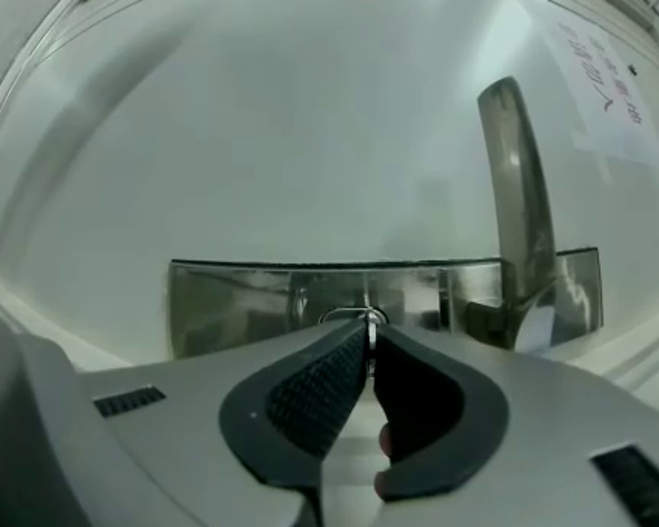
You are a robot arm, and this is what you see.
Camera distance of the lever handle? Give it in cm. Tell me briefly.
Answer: 7.5 cm, roughly.
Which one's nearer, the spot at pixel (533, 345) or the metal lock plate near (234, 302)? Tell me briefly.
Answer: The spot at pixel (533, 345) is nearer.
